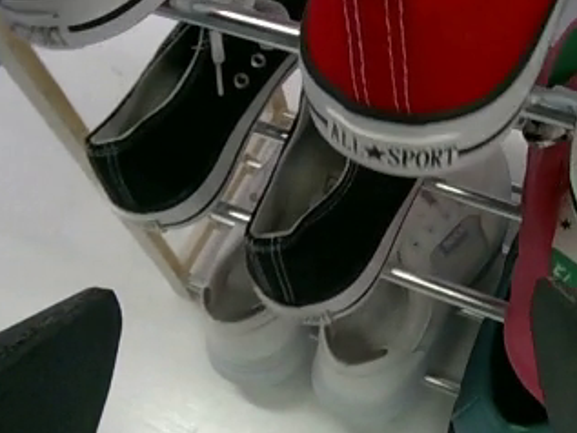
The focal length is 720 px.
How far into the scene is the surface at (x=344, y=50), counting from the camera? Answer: In this image, the depth of the surface at (x=344, y=50) is roughly 16.7 centimetres.
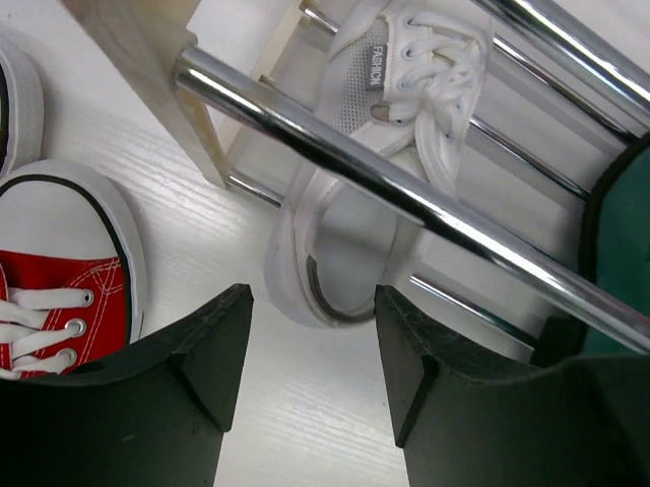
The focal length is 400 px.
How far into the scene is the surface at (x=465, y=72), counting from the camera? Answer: In this image, the depth of the surface at (x=465, y=72) is roughly 18.3 centimetres.
